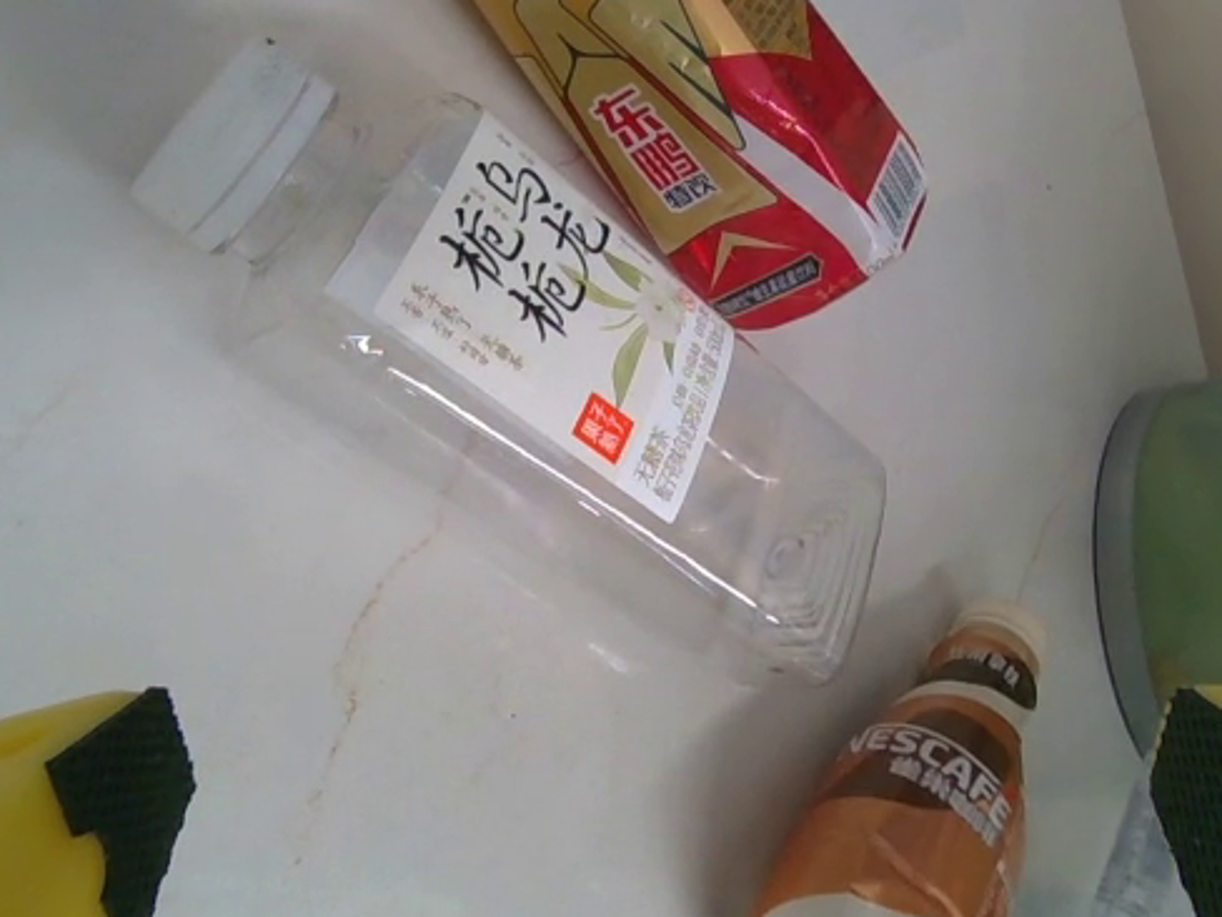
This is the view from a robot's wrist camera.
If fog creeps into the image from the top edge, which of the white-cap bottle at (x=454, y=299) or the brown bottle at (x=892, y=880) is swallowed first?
The white-cap bottle

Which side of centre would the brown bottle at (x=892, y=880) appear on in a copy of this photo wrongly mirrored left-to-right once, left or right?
Left

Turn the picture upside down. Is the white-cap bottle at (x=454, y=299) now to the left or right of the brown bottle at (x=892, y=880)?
Right

